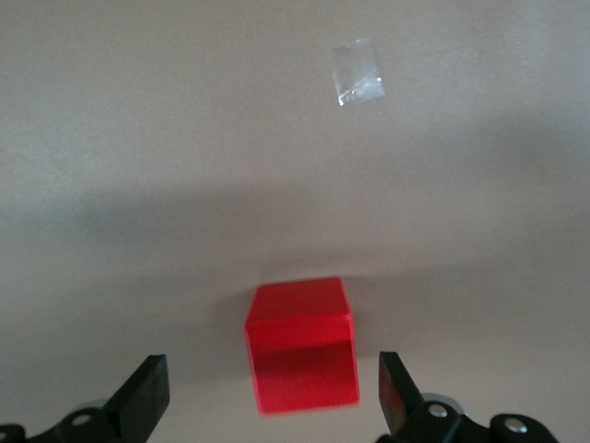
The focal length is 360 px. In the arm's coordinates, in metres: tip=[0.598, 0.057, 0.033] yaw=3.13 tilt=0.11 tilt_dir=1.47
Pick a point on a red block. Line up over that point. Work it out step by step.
Red block: at (302, 343)
Going straight down, the gripper lands at: (275, 360)
Gap right in the picture ≈ 0.013 m
Gap up in the picture ≈ 0.008 m
Picture right, in the arm's axes = (cos(yaw), sin(yaw)) = (cos(3.13), sin(3.13)) = (-1.000, 0.012)
Picture up, in the arm's axes = (-sin(yaw), cos(yaw)) = (-0.012, -1.000)
Move = gap right * picture right + gap up * picture up = 0.013 * (-1.000, 0.012) + 0.008 * (-0.012, -1.000) = (-0.013, -0.008) m
Target = tip + move = (0.598, 0.057) + (-0.013, -0.008) = (0.585, 0.049) m
Distance to move = sqrt((-0.013)^2 + (-0.008)^2) = 0.015 m
Already lined up (within 0.02 m)? 0.015 < 0.02, so yes
